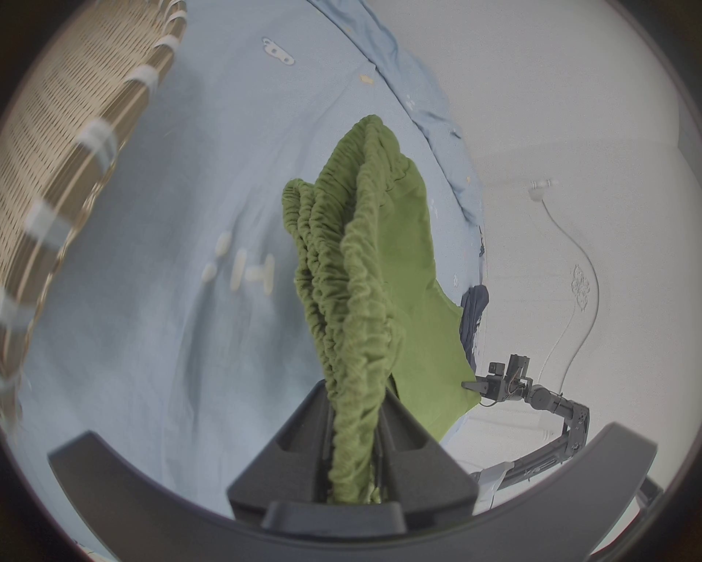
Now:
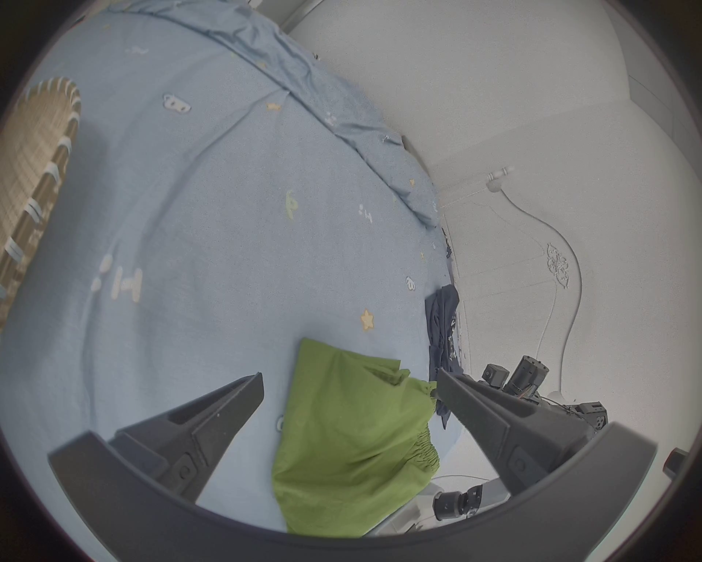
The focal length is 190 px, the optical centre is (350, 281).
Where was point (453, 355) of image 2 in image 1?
[472, 350]
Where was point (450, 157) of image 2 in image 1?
[496, 154]
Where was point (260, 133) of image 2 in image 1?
[361, 108]
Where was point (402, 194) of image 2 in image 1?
[456, 190]
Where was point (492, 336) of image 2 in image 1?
[507, 340]
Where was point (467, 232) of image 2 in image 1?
[502, 235]
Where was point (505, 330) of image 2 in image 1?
[519, 337]
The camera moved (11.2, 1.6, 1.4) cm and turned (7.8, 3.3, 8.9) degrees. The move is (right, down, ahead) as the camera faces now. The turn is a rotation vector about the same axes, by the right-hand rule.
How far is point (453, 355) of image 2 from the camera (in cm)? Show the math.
Match in image 1: (472, 350)
Lens distortion: too large to triangulate
Estimated depth ≈ 65.9 cm
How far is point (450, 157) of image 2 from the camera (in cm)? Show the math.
Match in image 1: (496, 154)
Lens distortion: too large to triangulate
Estimated depth ≈ 135.0 cm
